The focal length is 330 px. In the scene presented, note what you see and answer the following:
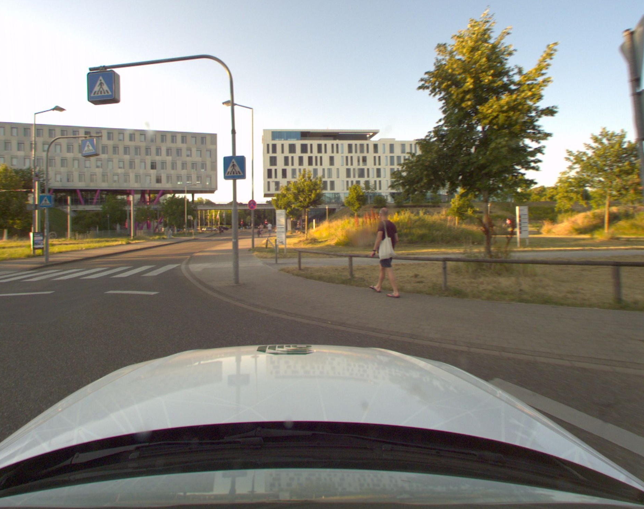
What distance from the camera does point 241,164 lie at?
328 inches

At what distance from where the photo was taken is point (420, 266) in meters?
11.7

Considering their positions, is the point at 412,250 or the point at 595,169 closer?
the point at 412,250

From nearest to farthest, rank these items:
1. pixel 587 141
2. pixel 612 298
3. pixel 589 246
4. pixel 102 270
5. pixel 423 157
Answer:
pixel 612 298 → pixel 423 157 → pixel 102 270 → pixel 589 246 → pixel 587 141

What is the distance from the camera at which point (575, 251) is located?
16.4 m

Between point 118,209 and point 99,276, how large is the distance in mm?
63033

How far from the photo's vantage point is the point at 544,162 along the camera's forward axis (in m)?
8.25

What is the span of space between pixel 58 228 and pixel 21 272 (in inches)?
2303

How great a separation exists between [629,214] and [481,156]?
31.8 meters

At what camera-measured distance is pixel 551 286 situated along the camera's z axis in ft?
25.8

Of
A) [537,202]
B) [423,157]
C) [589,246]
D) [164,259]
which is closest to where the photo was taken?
[423,157]

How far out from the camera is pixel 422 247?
765 inches

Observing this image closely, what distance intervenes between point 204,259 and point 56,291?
708 cm

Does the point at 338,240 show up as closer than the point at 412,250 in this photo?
No

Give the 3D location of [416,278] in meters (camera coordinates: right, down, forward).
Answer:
(2.38, 0.57, 9.20)

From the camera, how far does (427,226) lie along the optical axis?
21.4 metres

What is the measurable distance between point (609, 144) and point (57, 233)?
7328cm

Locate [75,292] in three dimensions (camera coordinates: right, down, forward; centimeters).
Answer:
(-633, 99, 794)

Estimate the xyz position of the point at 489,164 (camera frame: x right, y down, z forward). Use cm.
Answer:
(397, -220, 849)

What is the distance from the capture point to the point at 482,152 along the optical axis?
8.73m

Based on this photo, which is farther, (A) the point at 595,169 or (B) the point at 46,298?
(A) the point at 595,169

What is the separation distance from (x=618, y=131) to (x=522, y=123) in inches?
727

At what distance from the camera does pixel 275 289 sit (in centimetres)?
802
